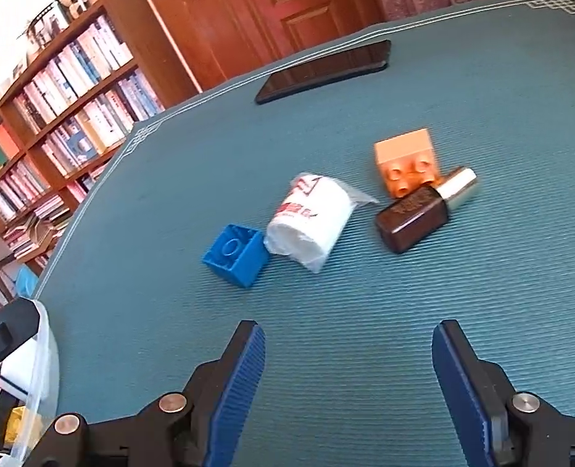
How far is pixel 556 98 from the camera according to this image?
0.211 m

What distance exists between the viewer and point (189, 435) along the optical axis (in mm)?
73

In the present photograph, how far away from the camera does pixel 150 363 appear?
0.752ft

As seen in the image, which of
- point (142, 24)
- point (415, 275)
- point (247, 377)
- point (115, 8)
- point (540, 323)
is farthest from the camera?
point (142, 24)

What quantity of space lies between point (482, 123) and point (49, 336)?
0.371 meters

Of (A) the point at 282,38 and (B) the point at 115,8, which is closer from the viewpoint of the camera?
(B) the point at 115,8

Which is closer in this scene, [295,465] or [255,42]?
[295,465]

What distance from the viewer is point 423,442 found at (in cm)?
12.6

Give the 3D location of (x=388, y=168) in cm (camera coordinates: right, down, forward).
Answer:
(5.6, -3.6, 20.4)

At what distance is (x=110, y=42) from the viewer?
114.1cm

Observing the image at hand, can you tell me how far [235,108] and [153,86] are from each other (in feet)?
2.894

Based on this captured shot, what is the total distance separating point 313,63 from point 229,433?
448 mm

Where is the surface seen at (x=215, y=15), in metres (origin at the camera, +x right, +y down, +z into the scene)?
(-0.284, -0.775, 1.183)

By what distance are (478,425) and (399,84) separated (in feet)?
1.047

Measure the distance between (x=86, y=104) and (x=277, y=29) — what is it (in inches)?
31.88

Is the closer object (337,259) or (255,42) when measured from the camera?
(337,259)

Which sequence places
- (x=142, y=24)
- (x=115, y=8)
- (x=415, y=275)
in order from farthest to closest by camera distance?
(x=142, y=24) > (x=115, y=8) > (x=415, y=275)

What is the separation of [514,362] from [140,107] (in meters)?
1.460

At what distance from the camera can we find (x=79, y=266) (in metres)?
0.388

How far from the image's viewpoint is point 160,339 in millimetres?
240

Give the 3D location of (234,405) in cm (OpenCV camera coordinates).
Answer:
(-1.4, 4.2, 8.7)

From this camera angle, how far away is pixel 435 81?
0.981 feet

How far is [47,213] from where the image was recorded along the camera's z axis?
1.700m
